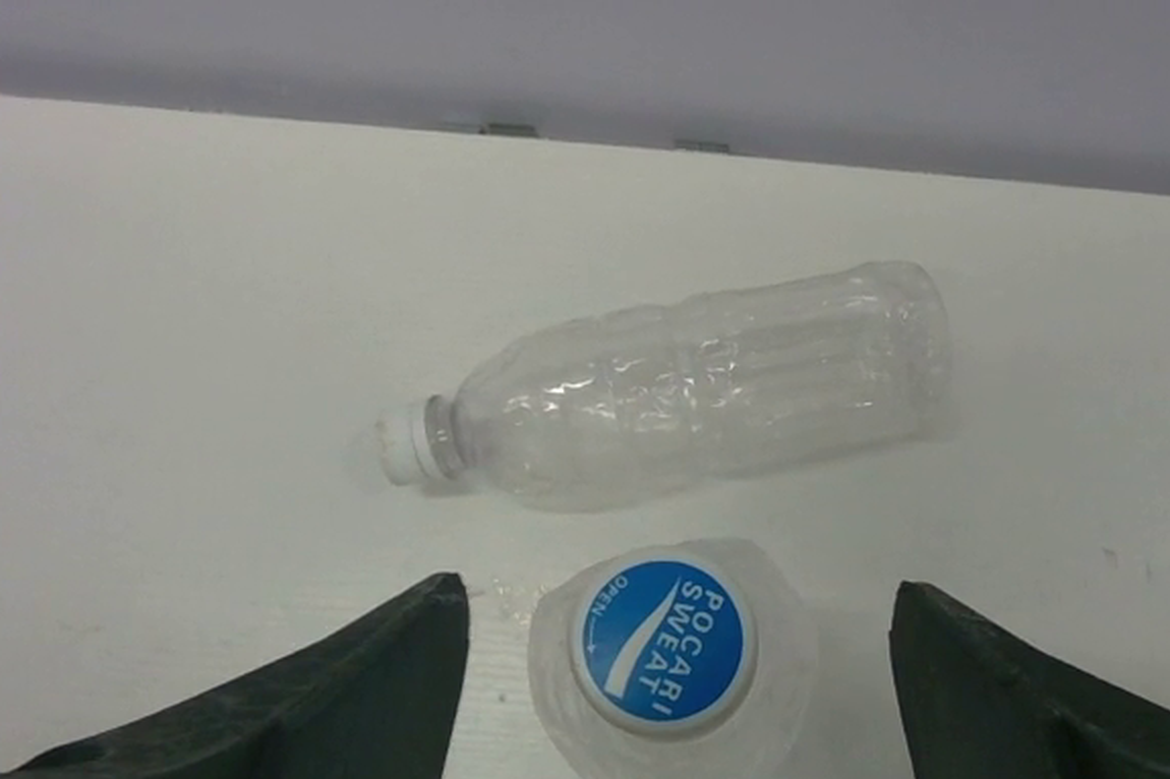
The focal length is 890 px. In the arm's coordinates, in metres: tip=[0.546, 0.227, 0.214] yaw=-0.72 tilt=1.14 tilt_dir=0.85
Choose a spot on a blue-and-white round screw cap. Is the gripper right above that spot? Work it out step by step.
Blue-and-white round screw cap: at (662, 635)
Going straight down, the gripper lands at: (677, 588)
Error right in the picture ≈ -0.002 m
Error up in the picture ≈ -0.010 m
Picture right, in the arm's axes = (cos(yaw), sin(yaw)) = (cos(-0.72), sin(-0.72)) = (0.752, -0.659)
Picture up, in the arm's axes = (-sin(yaw), cos(yaw)) = (0.659, 0.752)
Move = error right × picture right + error up × picture up = -0.002 × (0.752, -0.659) + (-0.010) × (0.659, 0.752) = (-0.008, -0.006) m
Target = tip + move = (0.546, 0.227) + (-0.008, -0.006) = (0.538, 0.221) m
Length of the move = √((-0.008)² + (-0.006)²) = 0.010 m
Lined up (within 0.02 m)? 0.010 < 0.02, so yes
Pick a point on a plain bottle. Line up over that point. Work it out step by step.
Plain bottle: at (646, 399)
Going straight down, the gripper lands at: (677, 588)
Error right in the picture ≈ -0.014 m
Error up in the picture ≈ 0.098 m
Picture right, in the arm's axes = (cos(yaw), sin(yaw)) = (cos(-0.72), sin(-0.72)) = (0.752, -0.659)
Picture up, in the arm's axes = (-sin(yaw), cos(yaw)) = (0.659, 0.752)
Move = error right × picture right + error up × picture up = -0.014 × (0.752, -0.659) + 0.098 × (0.659, 0.752) = (0.054, 0.083) m
Target = tip + move = (0.546, 0.227) + (0.054, 0.083) = (0.600, 0.310) m
Length of the move = √(0.054² + 0.083²) = 0.099 m
Lined up to begin with (within 0.02 m)? 0.099 ≥ 0.02, so no
